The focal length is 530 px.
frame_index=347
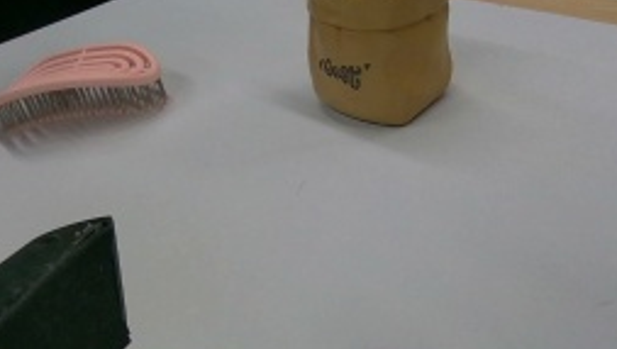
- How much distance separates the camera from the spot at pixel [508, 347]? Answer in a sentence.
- Relative to the camera, the spot at pixel [508, 347] sits at a depth of 17.9 cm.
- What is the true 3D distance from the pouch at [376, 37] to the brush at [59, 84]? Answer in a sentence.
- The estimated distance from the brush at [59, 84] to the pouch at [376, 37] is 22.5 cm.
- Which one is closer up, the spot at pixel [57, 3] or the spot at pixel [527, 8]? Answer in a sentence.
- Comparing the spot at pixel [57, 3] and the spot at pixel [527, 8], the smaller distance from the camera belongs to the spot at pixel [527, 8].
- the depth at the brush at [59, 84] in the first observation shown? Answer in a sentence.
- The distance from the camera to the brush at [59, 84] in the first observation shown is 36.9 cm.
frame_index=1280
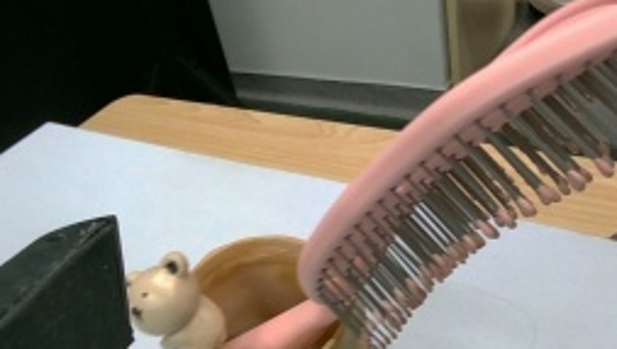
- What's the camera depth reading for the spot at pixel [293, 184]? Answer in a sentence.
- From the lens, the spot at pixel [293, 184] is about 38.9 cm away.
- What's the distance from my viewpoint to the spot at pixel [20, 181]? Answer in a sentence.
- From the viewpoint of this photo, the spot at pixel [20, 181] is 47.8 cm away.
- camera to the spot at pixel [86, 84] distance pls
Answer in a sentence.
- The spot at pixel [86, 84] appears at a camera distance of 153.1 cm.
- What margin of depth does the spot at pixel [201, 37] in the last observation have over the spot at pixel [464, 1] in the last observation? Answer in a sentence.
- The depth gap between the spot at pixel [464, 1] in the last observation and the farther spot at pixel [201, 37] in the last observation is 22.0 cm.
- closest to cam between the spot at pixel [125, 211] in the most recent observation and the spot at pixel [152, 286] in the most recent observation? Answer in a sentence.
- Comparing the spot at pixel [125, 211] in the most recent observation with the spot at pixel [152, 286] in the most recent observation, the nearer to the camera is the spot at pixel [152, 286] in the most recent observation.
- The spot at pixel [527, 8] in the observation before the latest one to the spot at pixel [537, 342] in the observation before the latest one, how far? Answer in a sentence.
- A straight line from the spot at pixel [527, 8] in the observation before the latest one to the spot at pixel [537, 342] in the observation before the latest one would be 34.5 cm long.
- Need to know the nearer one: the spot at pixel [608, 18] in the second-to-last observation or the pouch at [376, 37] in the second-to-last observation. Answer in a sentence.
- Out of the spot at pixel [608, 18] in the second-to-last observation and the pouch at [376, 37] in the second-to-last observation, closest to the camera is the pouch at [376, 37] in the second-to-last observation.
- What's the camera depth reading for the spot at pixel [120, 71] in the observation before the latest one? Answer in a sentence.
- The spot at pixel [120, 71] in the observation before the latest one is at a depth of 36.5 cm.
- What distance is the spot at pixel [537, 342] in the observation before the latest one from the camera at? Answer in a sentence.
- The distance between the lens and the spot at pixel [537, 342] in the observation before the latest one is 17.8 cm.
